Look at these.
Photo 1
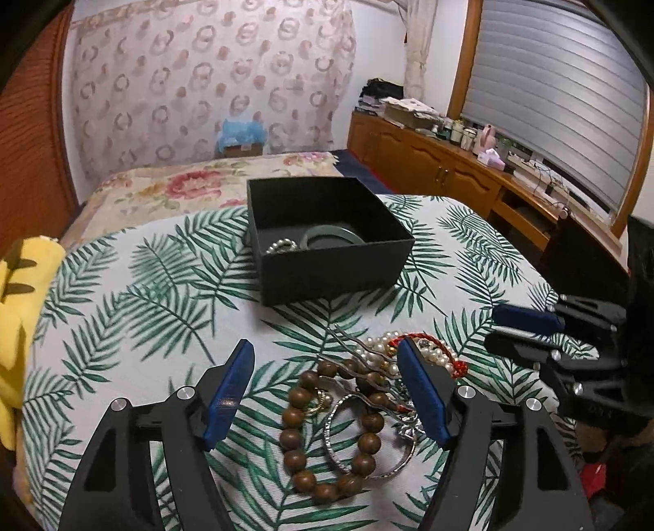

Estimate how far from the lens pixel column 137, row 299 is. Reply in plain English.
0.181 metres.
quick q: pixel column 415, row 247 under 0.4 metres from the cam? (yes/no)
yes
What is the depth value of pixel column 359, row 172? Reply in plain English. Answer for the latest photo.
Estimated at 1.219 metres.
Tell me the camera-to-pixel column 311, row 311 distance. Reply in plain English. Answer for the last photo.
The camera is 0.205 metres from pixel column 311, row 311.
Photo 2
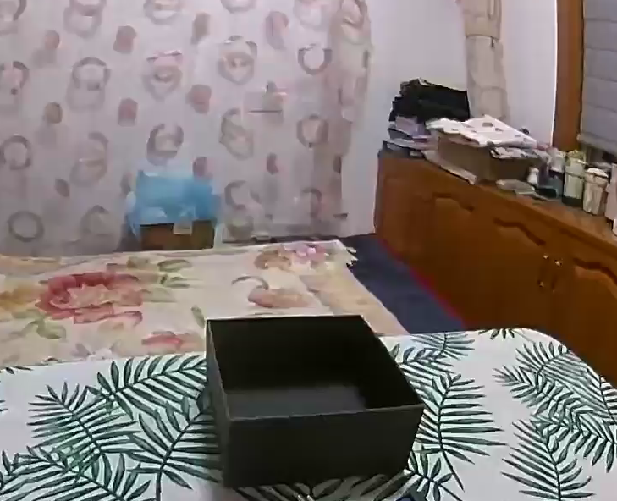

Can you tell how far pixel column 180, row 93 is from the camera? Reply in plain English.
Around 2.089 metres.
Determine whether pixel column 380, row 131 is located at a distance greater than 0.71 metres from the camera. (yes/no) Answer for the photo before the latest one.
yes
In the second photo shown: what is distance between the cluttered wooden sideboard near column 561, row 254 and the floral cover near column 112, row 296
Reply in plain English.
Approximately 1.320 metres.
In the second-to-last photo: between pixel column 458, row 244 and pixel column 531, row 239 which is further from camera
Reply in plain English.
Pixel column 531, row 239, I'd say.
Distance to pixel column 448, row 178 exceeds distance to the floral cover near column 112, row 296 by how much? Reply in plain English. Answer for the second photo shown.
Depth difference is 0.822 metres.
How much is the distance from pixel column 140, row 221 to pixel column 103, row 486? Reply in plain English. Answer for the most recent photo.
That's roughly 1.871 metres.
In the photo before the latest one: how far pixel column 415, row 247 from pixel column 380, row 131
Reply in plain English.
Just about 1.818 metres.
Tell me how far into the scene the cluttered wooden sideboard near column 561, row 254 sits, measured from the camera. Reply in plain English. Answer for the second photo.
Looks like 1.508 metres.
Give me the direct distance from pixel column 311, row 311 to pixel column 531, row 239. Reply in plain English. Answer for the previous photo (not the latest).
About 1.247 metres, straight-line.
